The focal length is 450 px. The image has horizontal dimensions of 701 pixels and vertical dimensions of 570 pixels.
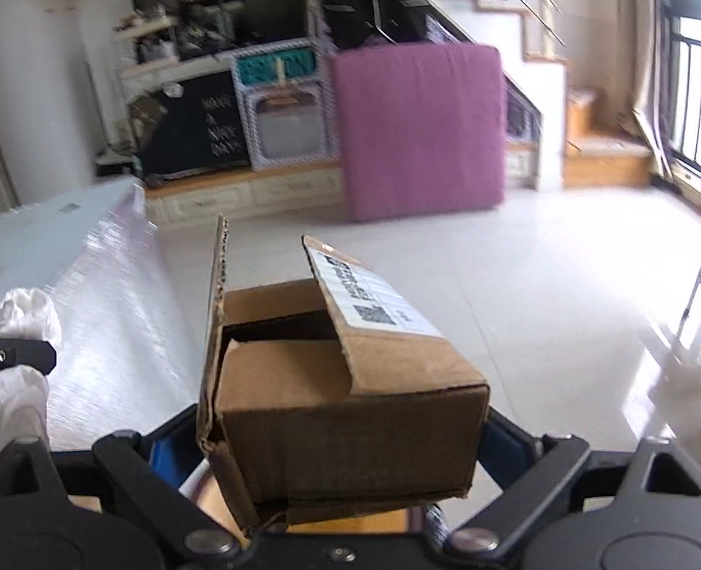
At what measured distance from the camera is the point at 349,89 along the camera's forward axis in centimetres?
177.1

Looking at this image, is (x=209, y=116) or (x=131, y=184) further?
(x=209, y=116)

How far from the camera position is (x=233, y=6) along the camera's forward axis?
78.47 inches

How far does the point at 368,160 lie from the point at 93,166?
1.668m

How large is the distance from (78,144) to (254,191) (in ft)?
3.690

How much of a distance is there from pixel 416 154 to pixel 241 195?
35.81 inches

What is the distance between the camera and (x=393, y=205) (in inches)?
80.20

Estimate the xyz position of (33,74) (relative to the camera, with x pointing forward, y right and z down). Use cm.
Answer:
(177.3, -166.6, -112.9)

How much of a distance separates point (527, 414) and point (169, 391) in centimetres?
90.7

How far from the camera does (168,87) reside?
1989mm

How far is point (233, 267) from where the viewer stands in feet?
6.300

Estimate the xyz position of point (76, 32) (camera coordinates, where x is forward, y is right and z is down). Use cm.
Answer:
(202.7, -162.3, -151.7)

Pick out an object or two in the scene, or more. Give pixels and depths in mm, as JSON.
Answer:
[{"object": "staircase", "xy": [524, 36], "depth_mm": 1813}, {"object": "pink mattress", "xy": [421, 127], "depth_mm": 1854}]

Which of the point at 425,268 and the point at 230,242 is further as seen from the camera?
the point at 230,242

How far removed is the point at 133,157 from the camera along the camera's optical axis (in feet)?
7.688

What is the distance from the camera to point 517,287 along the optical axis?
1.576m

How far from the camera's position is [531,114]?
203.2cm

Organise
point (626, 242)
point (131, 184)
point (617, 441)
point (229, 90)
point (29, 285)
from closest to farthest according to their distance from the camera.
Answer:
point (29, 285)
point (131, 184)
point (617, 441)
point (626, 242)
point (229, 90)
